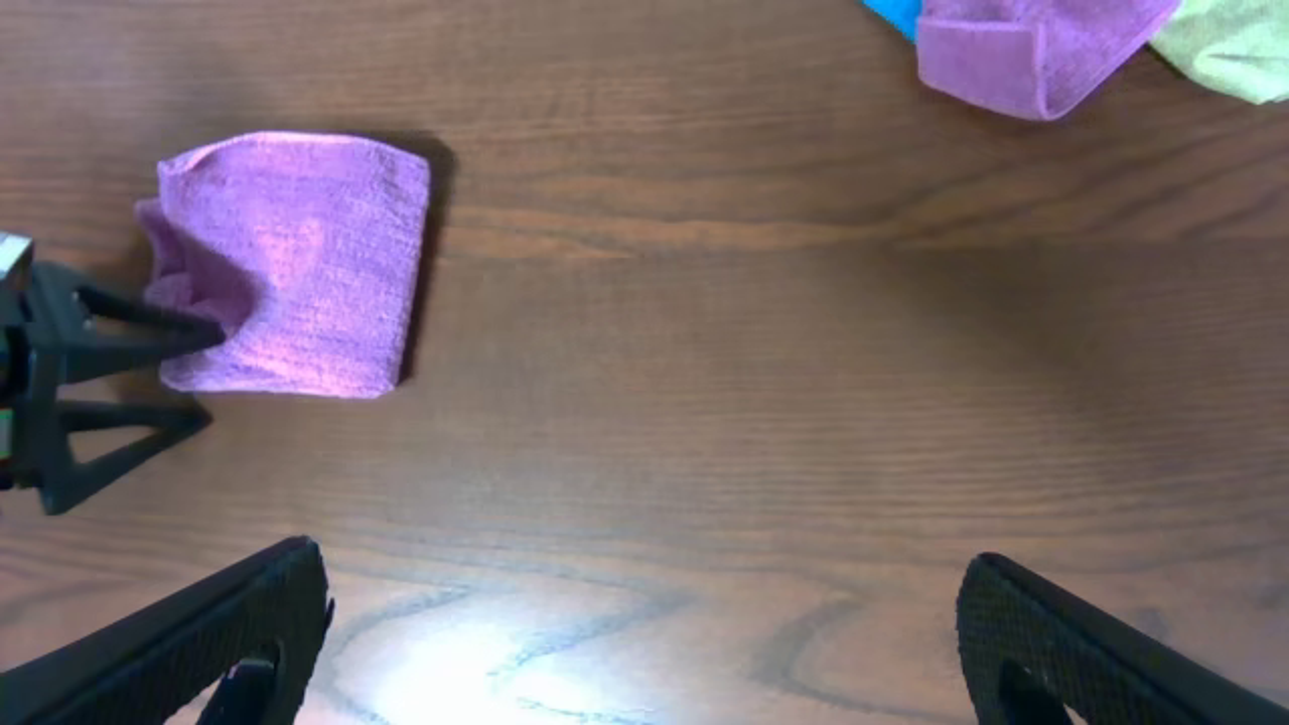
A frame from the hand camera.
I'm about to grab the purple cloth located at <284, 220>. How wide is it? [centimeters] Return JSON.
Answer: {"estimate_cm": 15.3}
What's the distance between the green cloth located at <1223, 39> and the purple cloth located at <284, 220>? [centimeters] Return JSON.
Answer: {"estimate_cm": 49.7}
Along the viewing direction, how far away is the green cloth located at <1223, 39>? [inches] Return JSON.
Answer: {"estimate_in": 12.7}
